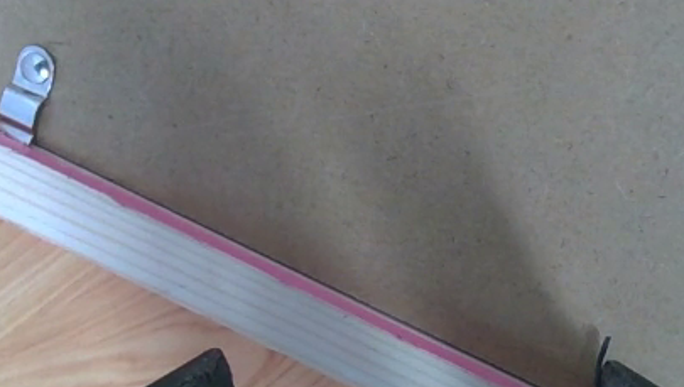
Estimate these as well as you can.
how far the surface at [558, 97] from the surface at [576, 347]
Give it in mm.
Around 51 mm

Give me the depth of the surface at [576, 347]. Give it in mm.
Around 146 mm

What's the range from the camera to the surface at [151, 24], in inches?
Around 5.8 in

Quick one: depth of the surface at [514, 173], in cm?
Around 14.3 cm

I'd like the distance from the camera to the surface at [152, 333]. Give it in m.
Around 0.169 m

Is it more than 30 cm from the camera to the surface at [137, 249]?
No

